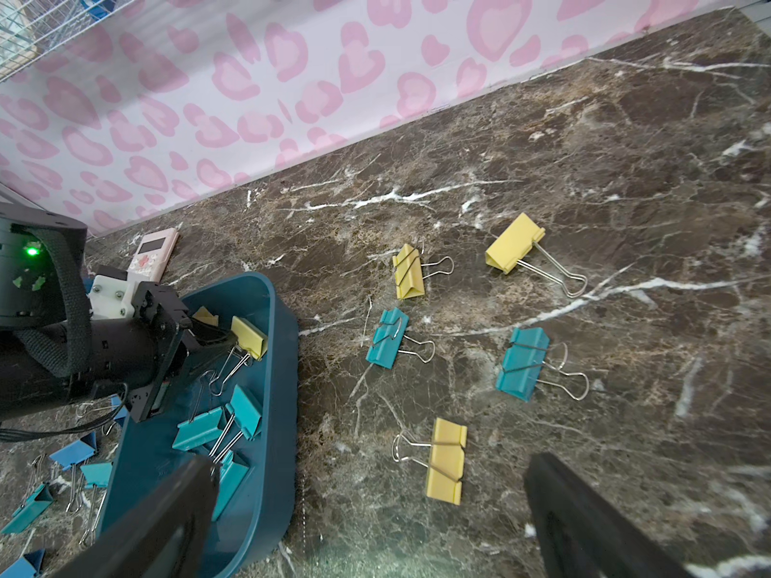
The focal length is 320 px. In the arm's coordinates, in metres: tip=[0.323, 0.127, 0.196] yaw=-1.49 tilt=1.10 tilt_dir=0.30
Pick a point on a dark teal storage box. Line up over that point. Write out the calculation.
Dark teal storage box: at (153, 434)
Going straight down, the gripper lands at: (464, 505)
Offset right in the image ≈ -0.289 m
Offset up in the image ≈ 0.054 m
Image right, in the arm's axes = (cos(yaw), sin(yaw)) = (cos(-1.49), sin(-1.49)) = (0.081, -0.997)
Image up, in the arm's axes = (-sin(yaw), cos(yaw)) = (0.997, 0.081)
Move = offset right · image right + offset up · image up = -0.289 · (0.081, -0.997) + 0.054 · (0.997, 0.081) = (0.030, 0.293) m
Target = tip + move = (0.323, 0.127) + (0.030, 0.293) = (0.353, 0.420) m
Distance to move = √(0.030² + 0.293²) = 0.295 m
Lined up to begin with (within 0.02 m)? 0.295 ≥ 0.02, so no
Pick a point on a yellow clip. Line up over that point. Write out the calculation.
Yellow clip: at (522, 233)
Going straight down, the gripper lands at: (464, 505)
Offset right in the image ≈ 0.087 m
Offset up in the image ≈ 0.197 m
Image right, in the arm's axes = (cos(yaw), sin(yaw)) = (cos(-1.49), sin(-1.49)) = (0.081, -0.997)
Image up, in the arm's axes = (-sin(yaw), cos(yaw)) = (0.997, 0.081)
Move = offset right · image right + offset up · image up = 0.087 · (0.081, -0.997) + 0.197 · (0.997, 0.081) = (0.203, -0.071) m
Target = tip + move = (0.323, 0.127) + (0.203, -0.071) = (0.526, 0.056) m
Distance to move = √(0.203² + (-0.071)²) = 0.215 m
Lined up to begin with (within 0.02 m)? 0.215 ≥ 0.02, so no
